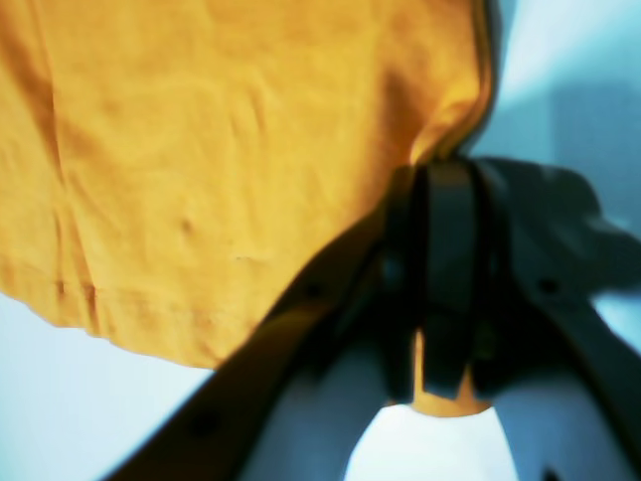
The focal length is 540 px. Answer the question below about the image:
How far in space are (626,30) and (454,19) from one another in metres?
0.032

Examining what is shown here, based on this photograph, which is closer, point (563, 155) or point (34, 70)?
point (563, 155)

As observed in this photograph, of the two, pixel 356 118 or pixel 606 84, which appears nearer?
pixel 606 84

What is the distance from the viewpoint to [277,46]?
132 millimetres

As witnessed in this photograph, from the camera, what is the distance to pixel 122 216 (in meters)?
0.198

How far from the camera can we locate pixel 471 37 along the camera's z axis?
3.85 inches

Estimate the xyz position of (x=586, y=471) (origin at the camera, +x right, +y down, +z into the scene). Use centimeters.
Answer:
(3.2, 2.8, 6.2)

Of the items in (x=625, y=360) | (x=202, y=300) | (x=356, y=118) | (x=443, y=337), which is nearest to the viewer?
(x=625, y=360)

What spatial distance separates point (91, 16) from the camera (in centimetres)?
17.1

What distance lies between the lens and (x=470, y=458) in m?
0.138

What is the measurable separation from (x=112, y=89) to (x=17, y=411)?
248 mm

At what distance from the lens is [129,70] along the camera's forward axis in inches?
6.65

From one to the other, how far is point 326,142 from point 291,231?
30 millimetres

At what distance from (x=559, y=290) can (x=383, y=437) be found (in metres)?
0.097

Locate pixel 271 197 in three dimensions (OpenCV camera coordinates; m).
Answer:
(-0.012, -0.012, 0.152)

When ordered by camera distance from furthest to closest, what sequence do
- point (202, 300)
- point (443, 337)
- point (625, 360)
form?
point (202, 300) > point (443, 337) > point (625, 360)

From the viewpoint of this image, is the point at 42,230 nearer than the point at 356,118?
No

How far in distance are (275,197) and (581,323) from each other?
97mm

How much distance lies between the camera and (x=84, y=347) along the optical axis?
25.9cm

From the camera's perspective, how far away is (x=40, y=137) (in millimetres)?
213

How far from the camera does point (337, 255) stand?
0.091 metres

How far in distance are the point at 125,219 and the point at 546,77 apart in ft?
0.490

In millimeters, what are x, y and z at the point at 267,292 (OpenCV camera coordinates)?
(-14, 15, 167)
